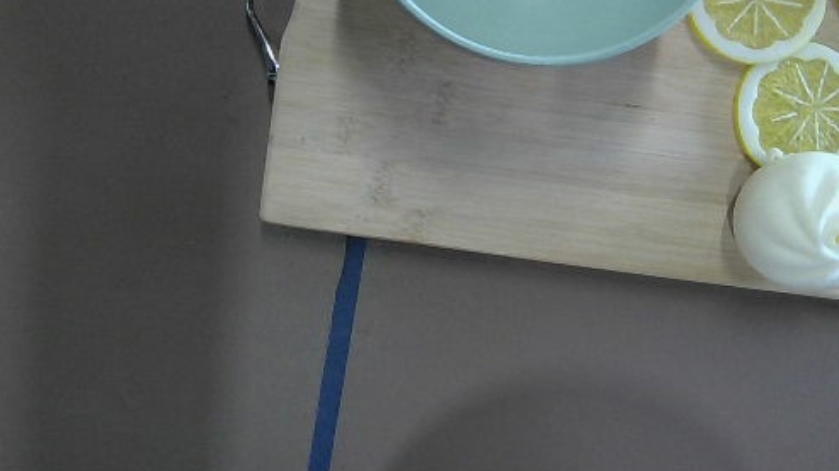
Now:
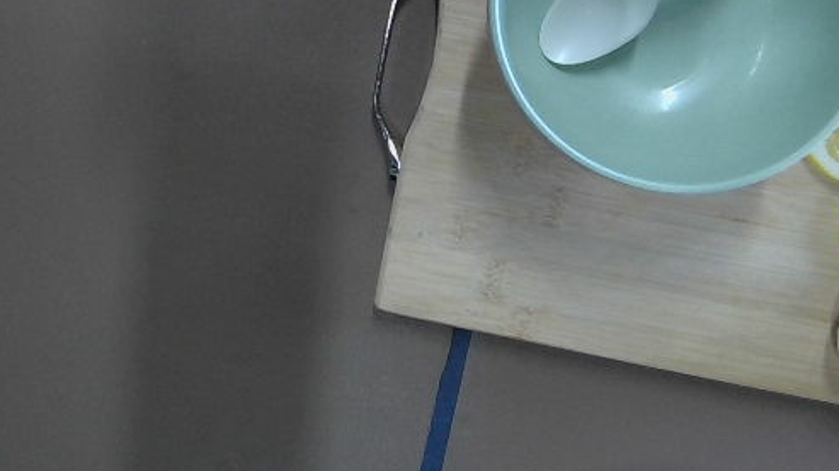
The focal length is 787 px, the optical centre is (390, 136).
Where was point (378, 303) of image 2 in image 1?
[263, 215]
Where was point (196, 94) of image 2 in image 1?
[53, 3]
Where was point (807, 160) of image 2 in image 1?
[697, 39]
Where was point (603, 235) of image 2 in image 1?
[494, 129]
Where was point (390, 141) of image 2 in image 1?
[266, 43]
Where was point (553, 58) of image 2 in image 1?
out of view
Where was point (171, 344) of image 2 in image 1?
[46, 274]
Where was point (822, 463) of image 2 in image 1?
[725, 347]
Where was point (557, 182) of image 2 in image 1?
[443, 76]
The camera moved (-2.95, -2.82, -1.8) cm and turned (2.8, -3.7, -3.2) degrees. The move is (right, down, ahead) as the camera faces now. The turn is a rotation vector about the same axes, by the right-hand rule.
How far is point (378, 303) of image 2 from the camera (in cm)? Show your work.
Match in image 1: (263, 215)
Lens distortion: small
With the camera's turn undone = (263, 215) rotated by (-2.8, 3.7, 3.2) degrees = (309, 247)
Parallax in x = 309 - 378 = -69 px
Pixels from centre = 309 - 390 = -81 px
Depth = (focal length * move right - pixels from centre * move ahead) / parallax = (787 * (-2.95) - (-81) * (-1.8)) / (-69) = (-2321.65 - 145.8) / (-69) = -2467.45 / (-69) = 35.8 cm
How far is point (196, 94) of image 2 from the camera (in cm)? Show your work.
Match in image 1: (53, 3)
Lens distortion: small
With the camera's turn undone = (53, 3) rotated by (-2.8, 3.7, 3.2) degrees = (120, 28)
Parallax in x = 120 - 196 = -76 px
Pixels from centre = 120 - 390 = -270 px
Depth = (focal length * move right - pixels from centre * move ahead) / parallax = (787 * (-2.95) - (-270) * (-1.8)) / (-76) = (-2321.65 - 486) / (-76) = -2807.65 / (-76) = 36.9 cm
